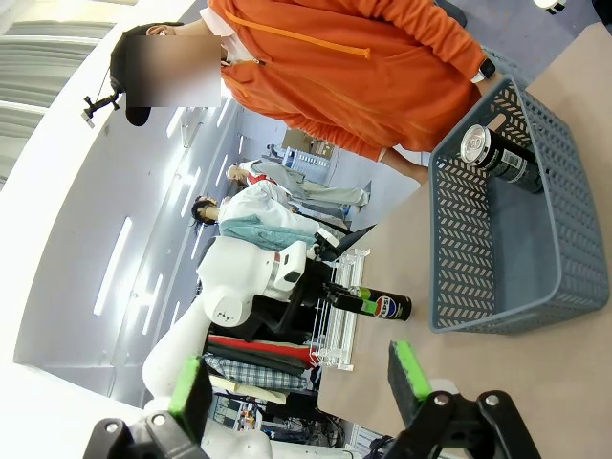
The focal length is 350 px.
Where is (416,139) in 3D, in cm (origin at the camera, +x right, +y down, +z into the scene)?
(26.7, -23.4, 75.4)

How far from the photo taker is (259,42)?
619 millimetres

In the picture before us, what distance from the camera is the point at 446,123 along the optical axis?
689 millimetres

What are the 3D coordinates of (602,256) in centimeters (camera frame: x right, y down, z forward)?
(36.7, 2.0, 30.9)

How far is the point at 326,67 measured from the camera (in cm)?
63.3

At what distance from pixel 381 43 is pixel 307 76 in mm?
162

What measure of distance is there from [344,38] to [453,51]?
8.27 inches

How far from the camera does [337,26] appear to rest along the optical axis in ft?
1.873

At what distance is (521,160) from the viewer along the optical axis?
0.413 meters

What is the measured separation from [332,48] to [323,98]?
0.479 ft

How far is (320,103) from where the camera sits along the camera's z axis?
73.0 cm

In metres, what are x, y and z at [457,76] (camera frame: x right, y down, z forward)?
(0.326, -0.343, 0.622)

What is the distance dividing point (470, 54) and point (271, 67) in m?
0.404

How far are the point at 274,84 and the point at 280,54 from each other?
0.082m

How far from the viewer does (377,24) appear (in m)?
0.568

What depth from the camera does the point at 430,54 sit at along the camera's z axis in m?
0.599

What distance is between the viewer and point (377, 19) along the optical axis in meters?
0.578
